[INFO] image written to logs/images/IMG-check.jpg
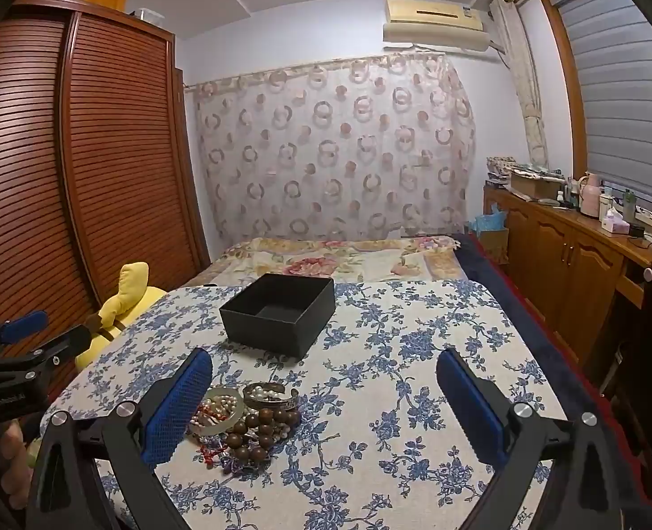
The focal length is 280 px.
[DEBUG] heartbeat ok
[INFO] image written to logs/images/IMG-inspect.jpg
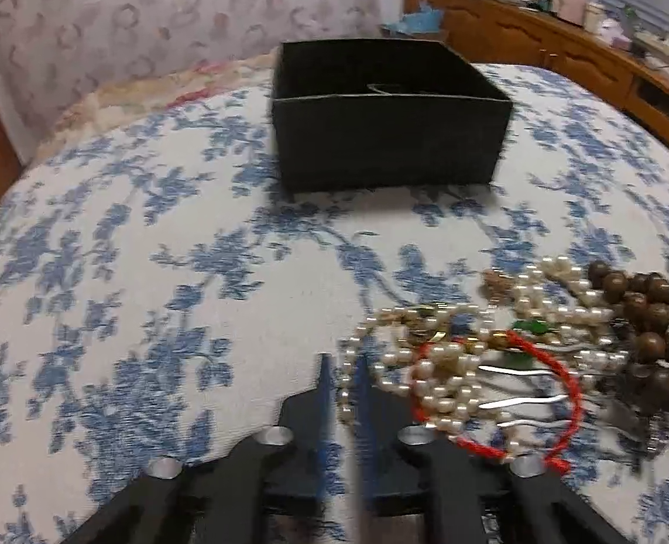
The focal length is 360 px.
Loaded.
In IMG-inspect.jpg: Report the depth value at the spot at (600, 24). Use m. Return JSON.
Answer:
{"estimate_m": 0.90}
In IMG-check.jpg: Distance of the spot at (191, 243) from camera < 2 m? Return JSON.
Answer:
{"estimate": true}
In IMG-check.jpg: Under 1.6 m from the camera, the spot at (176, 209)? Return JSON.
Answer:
{"estimate": true}
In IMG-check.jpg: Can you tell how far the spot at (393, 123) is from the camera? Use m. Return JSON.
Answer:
{"estimate_m": 1.91}
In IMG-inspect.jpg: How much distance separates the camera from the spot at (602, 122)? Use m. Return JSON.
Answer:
{"estimate_m": 0.29}
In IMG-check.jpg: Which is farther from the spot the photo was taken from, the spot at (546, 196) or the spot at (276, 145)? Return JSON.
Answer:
{"estimate": "spot at (276, 145)"}
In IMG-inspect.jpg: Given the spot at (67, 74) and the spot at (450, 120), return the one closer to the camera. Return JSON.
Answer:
{"estimate": "spot at (450, 120)"}
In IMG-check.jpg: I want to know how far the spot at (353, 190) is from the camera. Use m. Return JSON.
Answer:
{"estimate_m": 2.16}
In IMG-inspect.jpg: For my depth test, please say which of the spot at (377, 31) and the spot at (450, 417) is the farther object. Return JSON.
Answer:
{"estimate": "spot at (377, 31)"}
